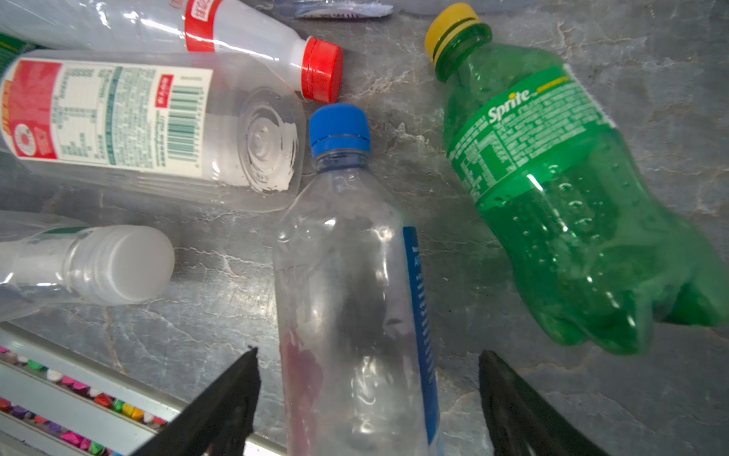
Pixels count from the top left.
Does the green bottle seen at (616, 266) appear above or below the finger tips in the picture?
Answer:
above
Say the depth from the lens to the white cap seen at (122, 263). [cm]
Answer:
12.8cm
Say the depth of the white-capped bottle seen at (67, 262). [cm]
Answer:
12.6cm
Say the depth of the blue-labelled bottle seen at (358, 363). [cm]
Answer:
9.2cm
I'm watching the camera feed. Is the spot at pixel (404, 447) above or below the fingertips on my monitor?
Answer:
below
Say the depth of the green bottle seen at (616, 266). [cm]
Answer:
8.6cm
